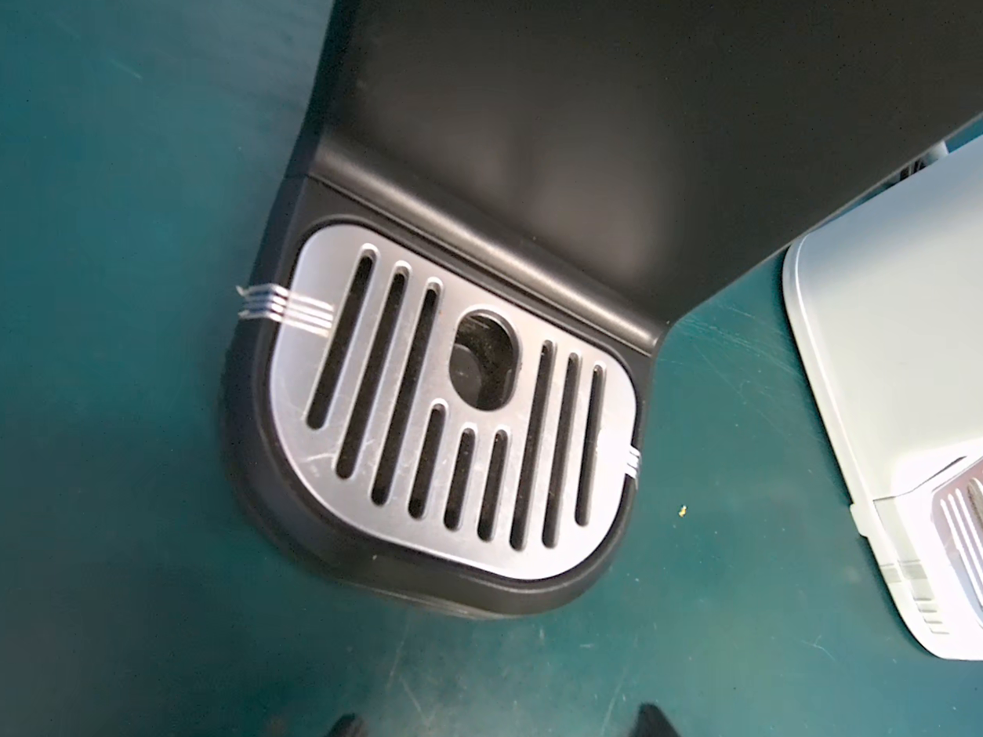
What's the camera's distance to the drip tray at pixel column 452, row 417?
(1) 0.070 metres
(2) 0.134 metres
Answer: 2
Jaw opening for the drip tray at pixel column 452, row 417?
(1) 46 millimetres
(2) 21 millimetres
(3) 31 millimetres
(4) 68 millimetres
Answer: 4
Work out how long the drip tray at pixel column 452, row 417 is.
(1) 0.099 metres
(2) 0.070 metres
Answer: 1
